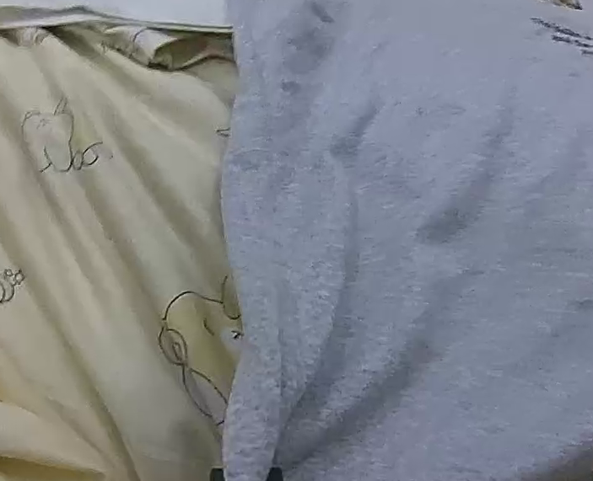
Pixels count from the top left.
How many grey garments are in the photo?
There is one grey garment.
In this picture, how far from the camera is the shirt at (x=537, y=194) (millimetres)? Return JSON.
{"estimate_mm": 228}
Where along the depth axis is the surface at (x=89, y=477), counting from the camera (millimetres)? Return JSON.
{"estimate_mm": 152}
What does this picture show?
A grey piece of clothing that looks like a shirt lies over pale yellow fabric printed with line drawings of animals.
Tell me the distance from the camera to the surface at (x=393, y=164). I need it in millimetres. Return JSON.
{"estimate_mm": 227}
Which would the camera see as farther away: the surface at (x=24, y=71) or the surface at (x=45, y=322)? Return JSON.
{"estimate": "surface at (x=24, y=71)"}
